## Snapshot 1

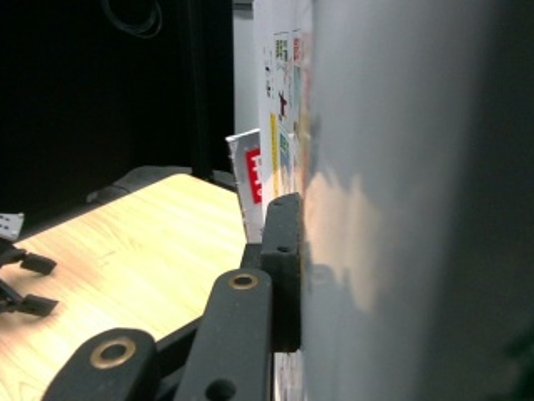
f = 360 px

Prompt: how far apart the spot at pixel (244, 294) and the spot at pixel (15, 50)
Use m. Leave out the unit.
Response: 1.61

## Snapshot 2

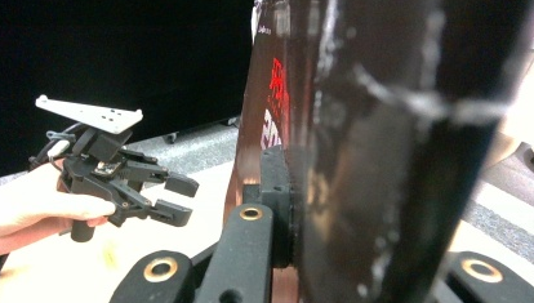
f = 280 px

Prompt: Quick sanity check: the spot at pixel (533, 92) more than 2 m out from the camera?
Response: No.

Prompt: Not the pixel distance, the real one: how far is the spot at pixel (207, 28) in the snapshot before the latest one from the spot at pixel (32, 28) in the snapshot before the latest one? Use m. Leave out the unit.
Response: 0.65

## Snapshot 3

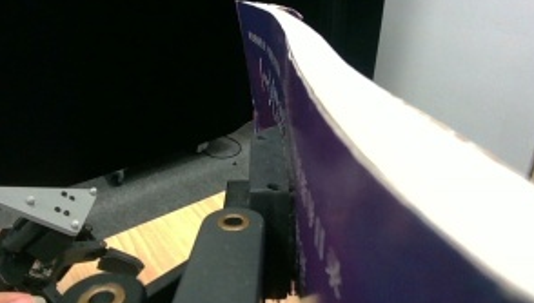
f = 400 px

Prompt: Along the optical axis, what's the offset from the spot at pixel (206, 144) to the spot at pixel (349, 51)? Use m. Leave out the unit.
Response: -0.37

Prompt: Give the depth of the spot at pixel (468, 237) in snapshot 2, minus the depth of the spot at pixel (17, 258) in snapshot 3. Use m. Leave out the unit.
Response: 0.11

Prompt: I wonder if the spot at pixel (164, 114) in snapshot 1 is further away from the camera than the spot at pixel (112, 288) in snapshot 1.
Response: Yes.

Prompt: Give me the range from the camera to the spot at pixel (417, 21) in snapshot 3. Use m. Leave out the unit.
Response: 1.55

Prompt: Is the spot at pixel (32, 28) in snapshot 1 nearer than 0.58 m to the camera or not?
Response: No.

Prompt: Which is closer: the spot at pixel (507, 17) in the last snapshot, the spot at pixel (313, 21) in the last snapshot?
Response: spot at pixel (507, 17) in the last snapshot

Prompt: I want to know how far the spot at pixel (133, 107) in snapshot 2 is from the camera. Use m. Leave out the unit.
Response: 1.31

